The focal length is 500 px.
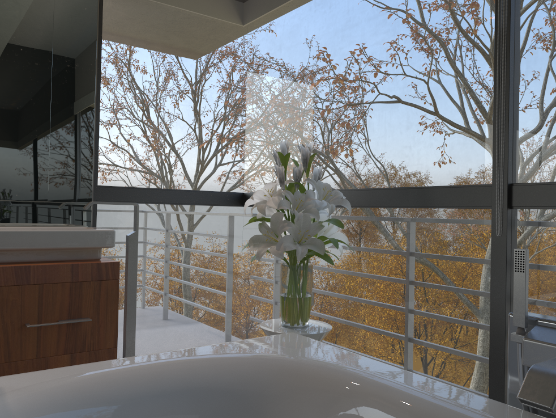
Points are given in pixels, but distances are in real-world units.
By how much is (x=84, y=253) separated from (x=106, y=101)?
10.6 ft

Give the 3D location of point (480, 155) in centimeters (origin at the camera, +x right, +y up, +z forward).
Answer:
(150, 40, 373)

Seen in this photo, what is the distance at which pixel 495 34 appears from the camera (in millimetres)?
1882

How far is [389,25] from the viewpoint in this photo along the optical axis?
457 centimetres

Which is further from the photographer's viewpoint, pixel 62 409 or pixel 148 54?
pixel 148 54

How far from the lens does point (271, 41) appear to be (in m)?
5.77

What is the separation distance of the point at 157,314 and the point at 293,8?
18.1 feet

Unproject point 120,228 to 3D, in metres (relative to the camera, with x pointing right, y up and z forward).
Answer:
(-2.65, -0.32, 8.46)

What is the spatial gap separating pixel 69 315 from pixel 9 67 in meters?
1.27

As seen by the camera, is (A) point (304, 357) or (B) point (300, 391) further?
(A) point (304, 357)

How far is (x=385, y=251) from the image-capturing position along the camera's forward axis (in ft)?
19.9

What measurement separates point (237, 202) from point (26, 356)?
1.57 m

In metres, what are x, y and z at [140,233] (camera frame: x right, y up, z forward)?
(-1.44, -0.26, 5.25)

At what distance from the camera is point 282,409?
4.82ft

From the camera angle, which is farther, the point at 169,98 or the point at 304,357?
the point at 169,98

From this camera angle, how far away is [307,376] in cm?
149

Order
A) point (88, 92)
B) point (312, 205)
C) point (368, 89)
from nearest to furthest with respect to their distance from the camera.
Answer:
point (312, 205) < point (88, 92) < point (368, 89)

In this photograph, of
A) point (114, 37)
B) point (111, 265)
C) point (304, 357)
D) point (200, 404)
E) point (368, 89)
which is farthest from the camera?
point (114, 37)

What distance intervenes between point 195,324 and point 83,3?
634cm

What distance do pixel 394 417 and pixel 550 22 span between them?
1577 cm

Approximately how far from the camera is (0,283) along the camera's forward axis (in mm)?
2068

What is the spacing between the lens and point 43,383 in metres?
1.29

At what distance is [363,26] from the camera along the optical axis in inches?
188
